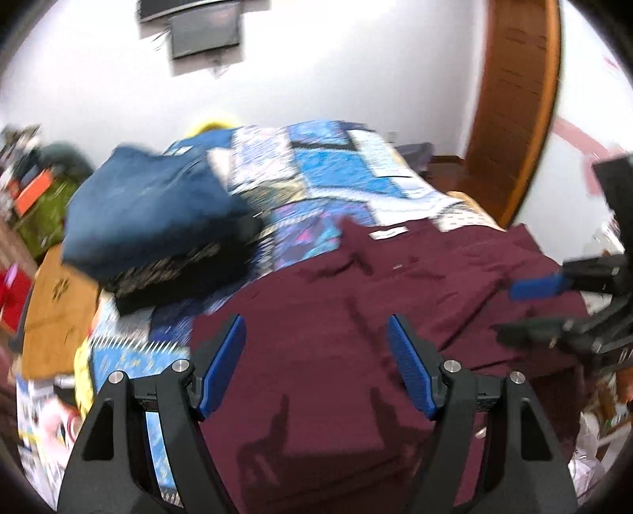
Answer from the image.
Prompt: Is it the surface at (319,158) or the surface at (465,81) that's closer to the camera?
Response: surface at (319,158)

Prompt: i need the depth for the surface at (218,253)
(in centimeters)
Response: 31.1

Prompt: does the camera sit more than 53 cm from the folded denim garment located at (150,210)
(Y/N)
Response: N

